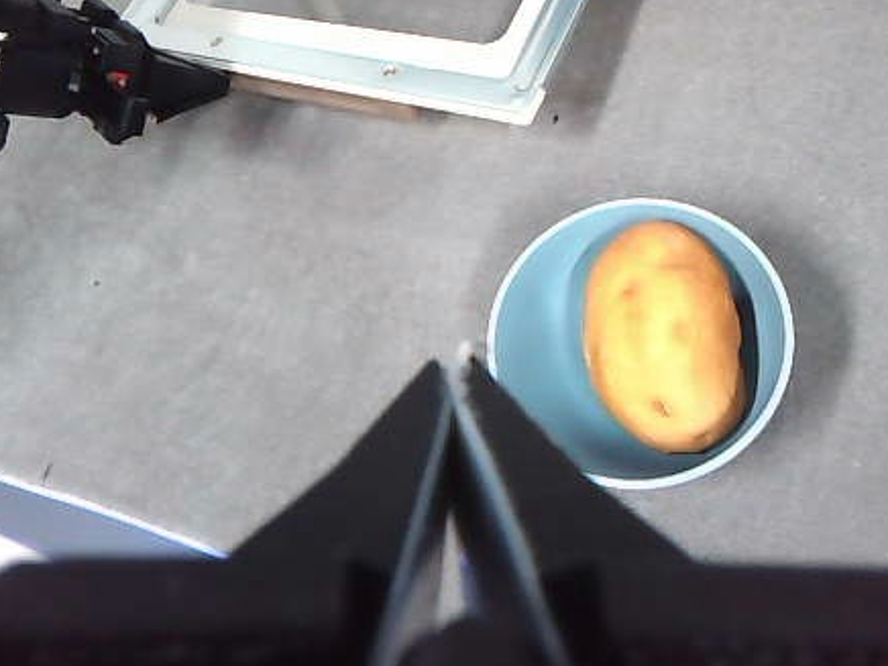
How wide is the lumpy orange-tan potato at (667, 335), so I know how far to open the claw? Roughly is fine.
I'd estimate 6 cm.
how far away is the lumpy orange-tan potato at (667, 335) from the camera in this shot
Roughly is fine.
Roughly 36 cm from the viewpoint.
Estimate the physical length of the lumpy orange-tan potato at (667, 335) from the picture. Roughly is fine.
I'd say 9 cm.
